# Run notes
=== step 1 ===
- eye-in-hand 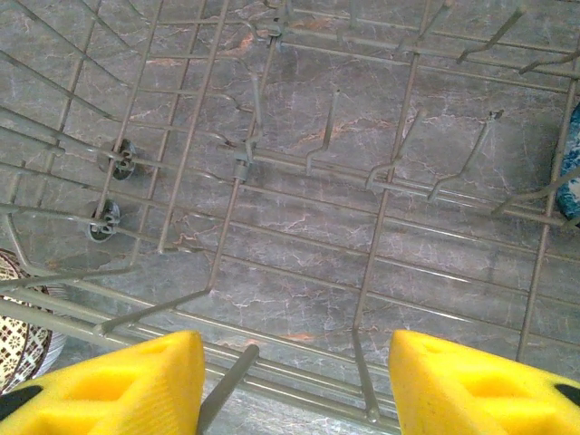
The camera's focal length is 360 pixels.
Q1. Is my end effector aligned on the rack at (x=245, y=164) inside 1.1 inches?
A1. Nope.

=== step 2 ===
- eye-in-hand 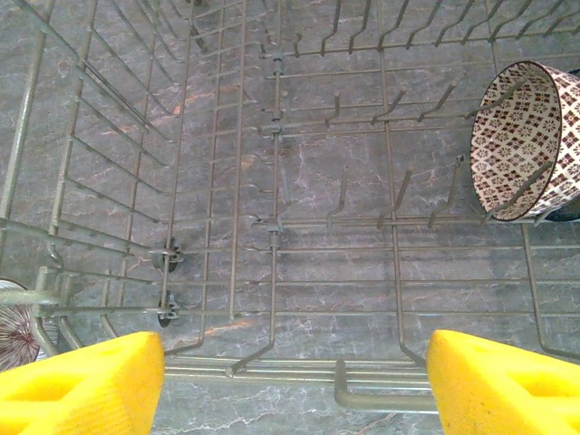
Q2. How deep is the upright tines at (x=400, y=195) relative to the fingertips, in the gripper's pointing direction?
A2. About 10.2 inches.

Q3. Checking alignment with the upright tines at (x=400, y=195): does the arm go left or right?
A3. Right.

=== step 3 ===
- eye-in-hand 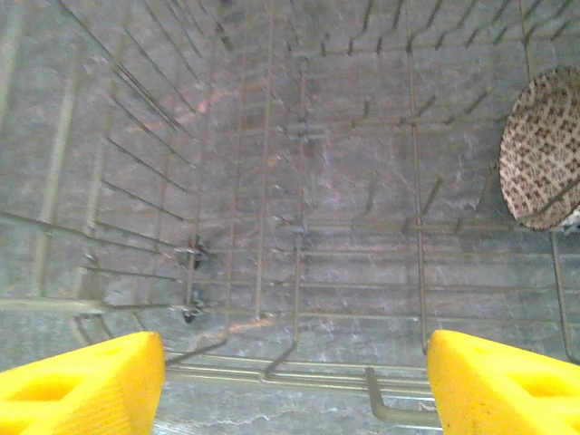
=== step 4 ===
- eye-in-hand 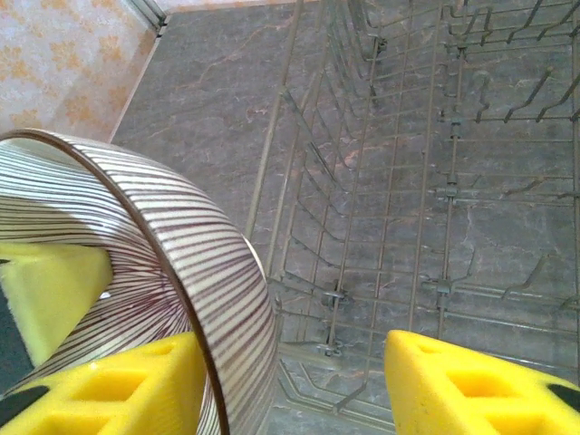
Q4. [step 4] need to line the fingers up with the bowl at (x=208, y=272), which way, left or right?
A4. Left.

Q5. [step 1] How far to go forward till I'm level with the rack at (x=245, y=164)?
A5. About 8.7 inches.

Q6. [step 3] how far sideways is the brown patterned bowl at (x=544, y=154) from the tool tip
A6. Right by 8.5 inches.

